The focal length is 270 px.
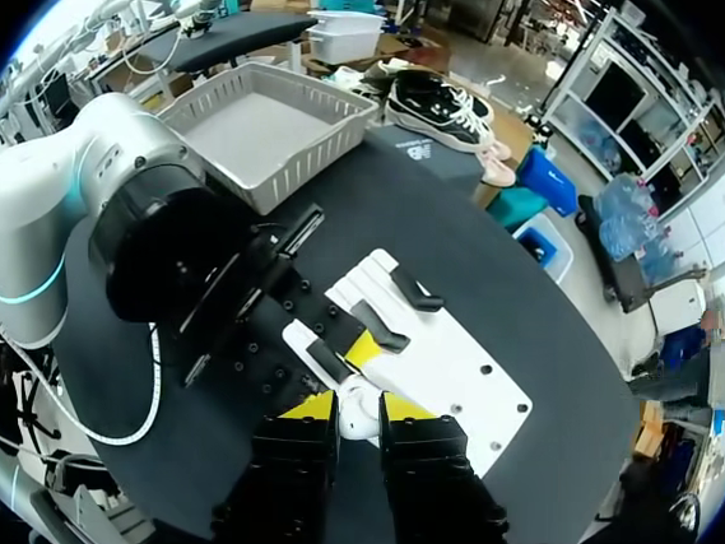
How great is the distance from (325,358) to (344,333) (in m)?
0.129

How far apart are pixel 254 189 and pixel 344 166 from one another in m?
0.171

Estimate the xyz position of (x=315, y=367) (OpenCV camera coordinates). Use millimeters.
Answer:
(-50, 100, 268)

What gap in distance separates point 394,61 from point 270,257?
5.577ft

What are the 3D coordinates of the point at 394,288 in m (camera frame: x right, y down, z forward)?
(0.038, 0.019, 0.315)

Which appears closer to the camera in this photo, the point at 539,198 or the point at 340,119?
the point at 340,119

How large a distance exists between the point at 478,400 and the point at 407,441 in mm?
243

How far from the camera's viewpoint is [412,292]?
29.4cm

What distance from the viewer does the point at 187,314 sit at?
0.122 m

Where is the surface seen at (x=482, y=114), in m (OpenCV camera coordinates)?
(0.330, -0.445, 0.601)

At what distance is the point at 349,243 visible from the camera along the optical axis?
0.342 m

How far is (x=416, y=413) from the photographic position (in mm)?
96

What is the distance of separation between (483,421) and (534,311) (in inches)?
6.99

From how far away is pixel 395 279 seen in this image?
0.972ft

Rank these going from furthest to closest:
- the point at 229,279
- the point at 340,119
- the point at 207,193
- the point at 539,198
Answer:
the point at 539,198
the point at 340,119
the point at 229,279
the point at 207,193

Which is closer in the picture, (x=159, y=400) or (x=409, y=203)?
(x=159, y=400)

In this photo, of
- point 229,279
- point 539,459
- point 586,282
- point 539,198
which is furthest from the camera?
point 586,282

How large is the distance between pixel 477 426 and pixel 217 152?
572 millimetres

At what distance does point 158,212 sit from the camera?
7.2 cm

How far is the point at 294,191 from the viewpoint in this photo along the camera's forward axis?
0.368 metres

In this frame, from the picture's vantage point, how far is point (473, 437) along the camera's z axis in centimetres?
25.2

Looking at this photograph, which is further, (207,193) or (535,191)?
(535,191)

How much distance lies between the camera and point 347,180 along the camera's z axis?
0.385 metres
